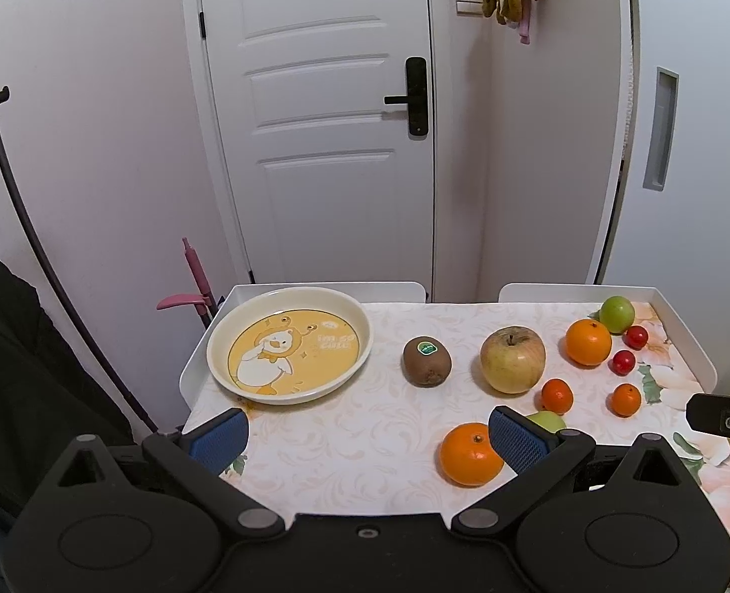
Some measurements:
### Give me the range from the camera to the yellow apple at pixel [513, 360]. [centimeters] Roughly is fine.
35 centimeters

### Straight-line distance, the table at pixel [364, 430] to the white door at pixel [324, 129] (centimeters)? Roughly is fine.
112 centimeters

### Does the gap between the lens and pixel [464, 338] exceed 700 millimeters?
nope

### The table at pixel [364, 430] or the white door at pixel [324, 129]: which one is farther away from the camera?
the white door

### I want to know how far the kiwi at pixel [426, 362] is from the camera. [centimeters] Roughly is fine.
39 centimeters

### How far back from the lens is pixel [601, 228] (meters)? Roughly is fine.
0.50 meters

